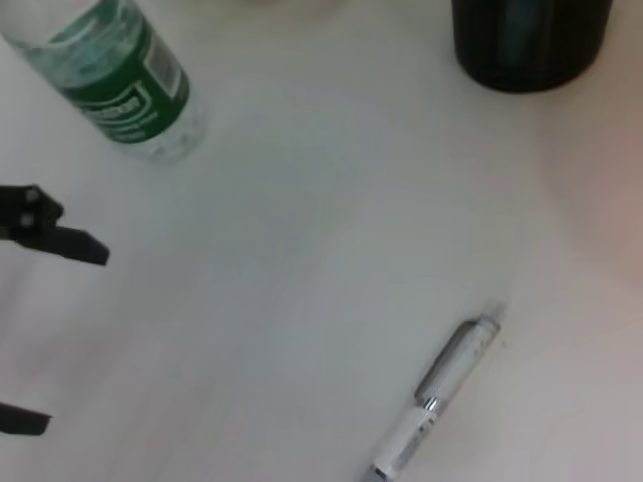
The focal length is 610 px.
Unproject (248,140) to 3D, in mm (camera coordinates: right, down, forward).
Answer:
(-48, -61, 363)

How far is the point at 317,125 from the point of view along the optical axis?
1.164 ft

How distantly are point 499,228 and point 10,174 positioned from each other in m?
0.311

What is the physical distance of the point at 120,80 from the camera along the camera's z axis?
0.305 m

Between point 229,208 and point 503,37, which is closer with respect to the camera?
point 503,37

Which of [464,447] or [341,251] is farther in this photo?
[341,251]

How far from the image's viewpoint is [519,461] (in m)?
0.258

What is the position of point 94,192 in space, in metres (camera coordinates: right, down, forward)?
(-0.143, -0.031, 0.377)

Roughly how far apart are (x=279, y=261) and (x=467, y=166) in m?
0.111

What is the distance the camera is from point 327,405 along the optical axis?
0.288 m

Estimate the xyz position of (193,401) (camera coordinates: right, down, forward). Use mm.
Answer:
(-67, 80, 306)

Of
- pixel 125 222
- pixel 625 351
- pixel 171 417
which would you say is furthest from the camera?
pixel 125 222

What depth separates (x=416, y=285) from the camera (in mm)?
300

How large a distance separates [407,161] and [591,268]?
10.7 centimetres

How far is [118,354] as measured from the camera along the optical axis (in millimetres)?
328

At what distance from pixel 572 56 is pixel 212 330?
0.230 meters

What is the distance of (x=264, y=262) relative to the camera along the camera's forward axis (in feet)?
1.073

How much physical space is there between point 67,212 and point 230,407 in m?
0.168

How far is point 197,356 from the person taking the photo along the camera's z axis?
31.5cm

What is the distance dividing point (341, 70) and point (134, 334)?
19.3 centimetres

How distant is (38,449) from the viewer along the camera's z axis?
318 millimetres

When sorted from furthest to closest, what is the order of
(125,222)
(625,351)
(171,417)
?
1. (125,222)
2. (171,417)
3. (625,351)
